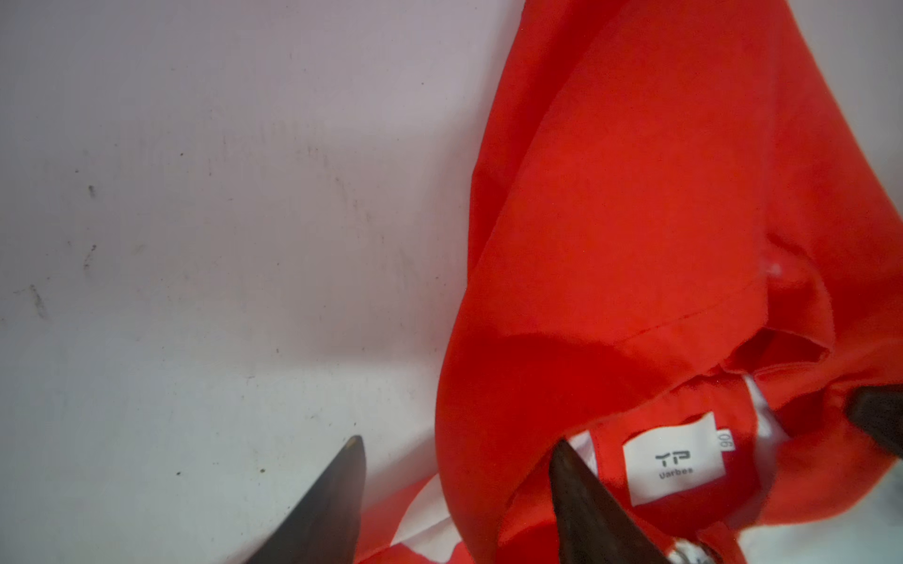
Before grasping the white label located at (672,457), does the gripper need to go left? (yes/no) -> no
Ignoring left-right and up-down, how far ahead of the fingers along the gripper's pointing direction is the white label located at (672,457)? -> 2.8 cm
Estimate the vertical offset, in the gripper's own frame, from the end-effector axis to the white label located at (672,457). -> 4.1 cm down
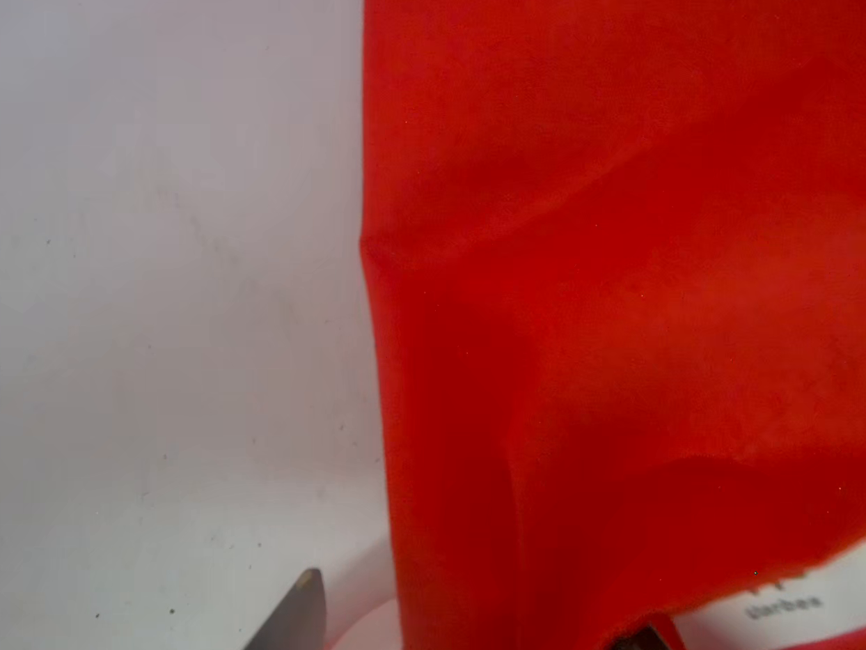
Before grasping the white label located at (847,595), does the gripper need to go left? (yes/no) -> no
